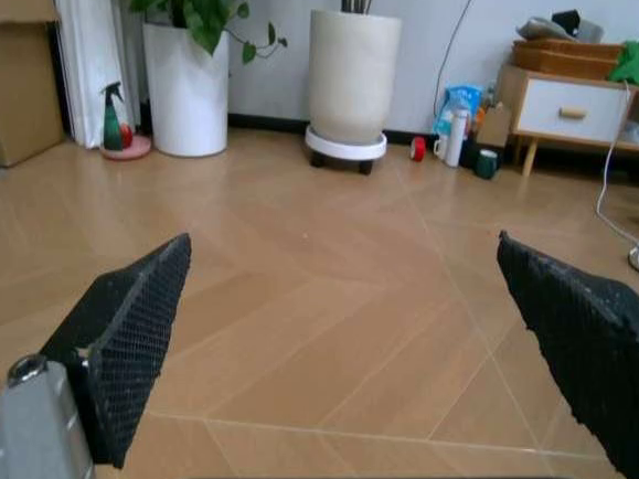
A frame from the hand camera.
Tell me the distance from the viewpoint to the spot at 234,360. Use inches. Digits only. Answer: 30
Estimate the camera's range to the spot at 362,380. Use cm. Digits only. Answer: 76
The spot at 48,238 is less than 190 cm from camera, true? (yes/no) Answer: yes
